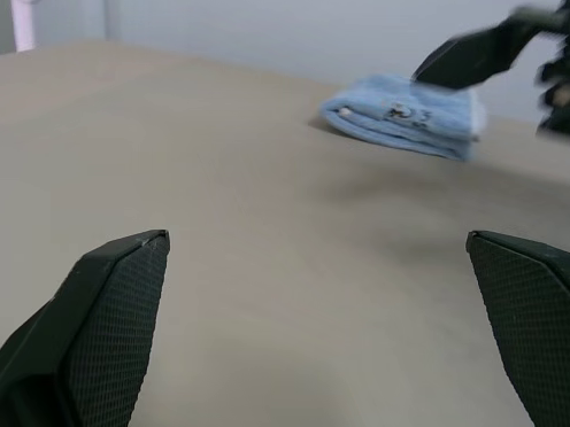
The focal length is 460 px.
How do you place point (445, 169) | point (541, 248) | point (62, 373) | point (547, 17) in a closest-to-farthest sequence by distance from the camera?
point (62, 373)
point (541, 248)
point (547, 17)
point (445, 169)

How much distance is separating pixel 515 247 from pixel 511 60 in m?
0.196

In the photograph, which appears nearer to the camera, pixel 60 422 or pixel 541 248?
pixel 60 422

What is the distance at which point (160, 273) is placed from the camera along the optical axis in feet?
0.317

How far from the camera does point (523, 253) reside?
8.4 cm

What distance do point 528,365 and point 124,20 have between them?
2.810 ft

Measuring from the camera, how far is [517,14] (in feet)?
0.770

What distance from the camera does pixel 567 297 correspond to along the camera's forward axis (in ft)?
0.232

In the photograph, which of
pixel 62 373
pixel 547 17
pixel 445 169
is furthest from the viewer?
pixel 445 169

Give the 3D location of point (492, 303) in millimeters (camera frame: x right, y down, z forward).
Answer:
(43, 19, 94)

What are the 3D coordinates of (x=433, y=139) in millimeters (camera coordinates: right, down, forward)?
(138, -69, 423)

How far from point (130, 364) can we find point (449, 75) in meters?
0.217

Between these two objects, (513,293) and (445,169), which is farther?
(445,169)

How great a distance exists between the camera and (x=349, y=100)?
0.428 meters

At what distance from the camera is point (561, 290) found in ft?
0.236

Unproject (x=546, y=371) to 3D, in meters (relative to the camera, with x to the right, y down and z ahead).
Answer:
(0.043, 0.026, 0.074)

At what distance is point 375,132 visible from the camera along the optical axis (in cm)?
43.7

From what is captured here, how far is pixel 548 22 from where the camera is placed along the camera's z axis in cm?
22.7

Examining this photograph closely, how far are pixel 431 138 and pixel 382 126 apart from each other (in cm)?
4.6

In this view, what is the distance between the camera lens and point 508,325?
8.7 cm

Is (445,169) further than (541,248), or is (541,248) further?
(445,169)

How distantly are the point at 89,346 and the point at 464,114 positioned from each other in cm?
42.6

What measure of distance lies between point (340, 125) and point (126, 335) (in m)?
0.387
